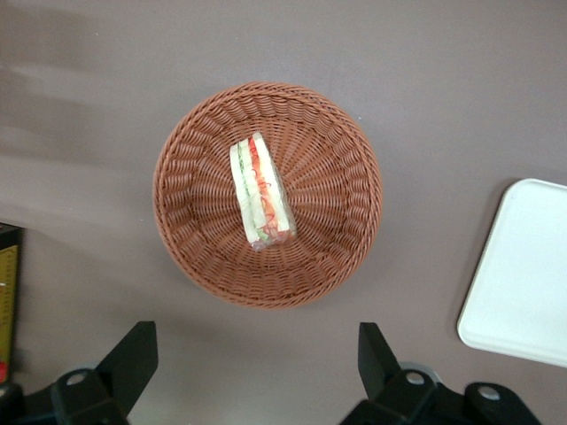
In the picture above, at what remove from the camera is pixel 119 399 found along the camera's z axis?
0.378 feet

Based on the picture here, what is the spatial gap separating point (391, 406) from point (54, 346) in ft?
2.057

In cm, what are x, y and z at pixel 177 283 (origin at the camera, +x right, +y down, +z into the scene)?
(-16.4, 10.1, 52.1)

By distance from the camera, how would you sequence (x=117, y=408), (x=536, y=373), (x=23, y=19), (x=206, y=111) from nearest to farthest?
(x=117, y=408), (x=206, y=111), (x=23, y=19), (x=536, y=373)

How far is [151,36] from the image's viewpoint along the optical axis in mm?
449

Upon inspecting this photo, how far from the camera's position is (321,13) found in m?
0.442

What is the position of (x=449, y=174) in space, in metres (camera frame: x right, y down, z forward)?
(0.230, -0.060, 0.482)

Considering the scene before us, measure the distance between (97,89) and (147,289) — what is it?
0.966ft

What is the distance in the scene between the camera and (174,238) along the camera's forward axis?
0.455 metres

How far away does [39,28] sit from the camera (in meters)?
0.449

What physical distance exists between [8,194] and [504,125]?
0.708m

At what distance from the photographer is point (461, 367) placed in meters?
0.544

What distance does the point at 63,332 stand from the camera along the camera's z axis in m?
0.541

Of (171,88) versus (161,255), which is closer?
(171,88)

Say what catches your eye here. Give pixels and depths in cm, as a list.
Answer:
- flat cream tray (523, 283): 51.1 cm
- round reddish-brown wicker basket (196, 240): 48.3 cm
- sandwich (259, 194): 38.8 cm

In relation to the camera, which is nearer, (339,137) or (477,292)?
(339,137)

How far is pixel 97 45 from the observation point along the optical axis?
0.453 metres

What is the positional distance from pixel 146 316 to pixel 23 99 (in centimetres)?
35.3
